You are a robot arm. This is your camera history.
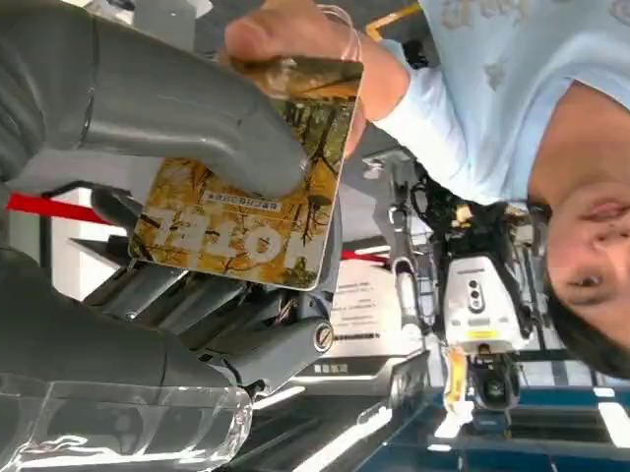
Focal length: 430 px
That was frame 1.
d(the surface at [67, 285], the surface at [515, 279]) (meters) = 3.22
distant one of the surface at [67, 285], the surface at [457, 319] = surface at [67, 285]
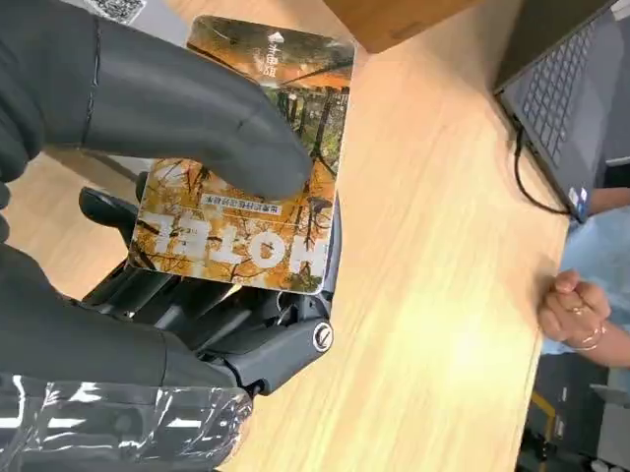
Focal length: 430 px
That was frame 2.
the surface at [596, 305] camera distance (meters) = 0.47
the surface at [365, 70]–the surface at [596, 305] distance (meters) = 0.36
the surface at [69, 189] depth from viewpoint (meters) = 0.21
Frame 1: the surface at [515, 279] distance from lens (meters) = 1.74
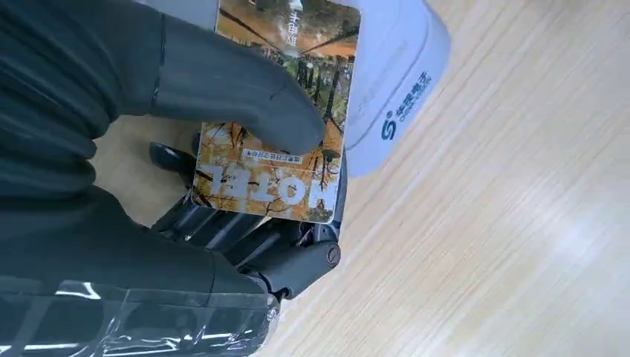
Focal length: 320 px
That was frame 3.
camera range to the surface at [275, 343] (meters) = 0.20
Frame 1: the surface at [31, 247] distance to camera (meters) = 3.43
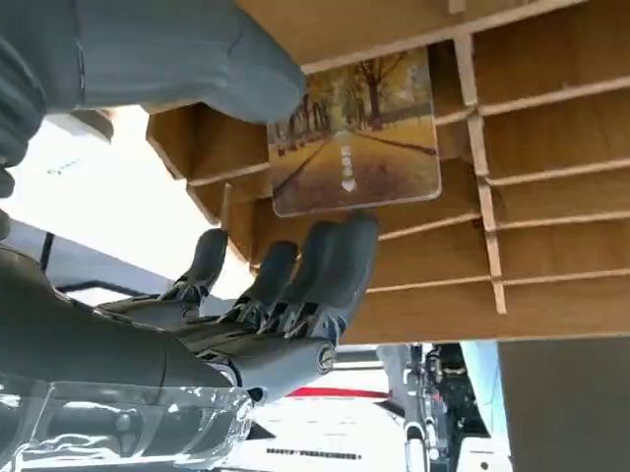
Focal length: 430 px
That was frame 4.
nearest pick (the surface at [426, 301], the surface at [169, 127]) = surface at [169, 127]
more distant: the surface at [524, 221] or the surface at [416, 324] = surface at [416, 324]
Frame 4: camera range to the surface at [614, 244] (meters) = 0.16
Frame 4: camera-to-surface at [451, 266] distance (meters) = 0.18
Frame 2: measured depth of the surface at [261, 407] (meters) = 0.26
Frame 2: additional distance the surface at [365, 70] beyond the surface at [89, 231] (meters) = 0.12
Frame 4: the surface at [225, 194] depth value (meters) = 0.18
